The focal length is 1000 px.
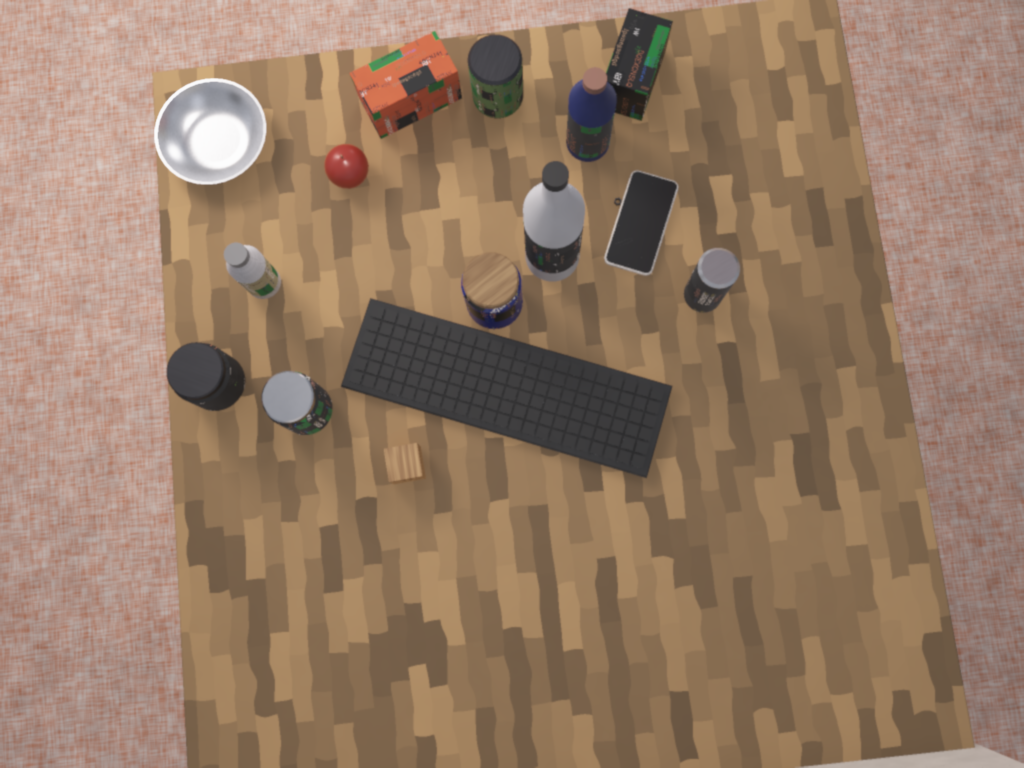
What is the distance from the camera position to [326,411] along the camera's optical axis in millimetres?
1331

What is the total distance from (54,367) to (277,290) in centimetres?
90.6

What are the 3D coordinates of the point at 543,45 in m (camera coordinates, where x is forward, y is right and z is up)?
(1.457, 0.046, 0.495)

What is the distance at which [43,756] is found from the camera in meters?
1.924

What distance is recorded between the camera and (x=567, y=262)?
52.05 inches

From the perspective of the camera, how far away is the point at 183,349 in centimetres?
129.4

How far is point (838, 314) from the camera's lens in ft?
4.510

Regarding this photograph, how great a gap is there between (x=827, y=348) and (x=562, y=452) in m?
0.392

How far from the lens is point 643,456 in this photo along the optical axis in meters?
1.331

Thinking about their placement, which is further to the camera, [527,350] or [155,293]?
[155,293]

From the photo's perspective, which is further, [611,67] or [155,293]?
[155,293]

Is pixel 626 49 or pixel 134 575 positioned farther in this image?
pixel 134 575

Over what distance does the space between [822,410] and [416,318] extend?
0.568 metres

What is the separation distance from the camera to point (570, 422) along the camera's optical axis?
1342mm

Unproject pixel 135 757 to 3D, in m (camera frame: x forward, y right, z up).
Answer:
(1.919, -0.725, -0.719)

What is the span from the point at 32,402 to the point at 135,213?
446mm

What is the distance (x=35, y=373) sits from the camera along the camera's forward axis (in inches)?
81.00
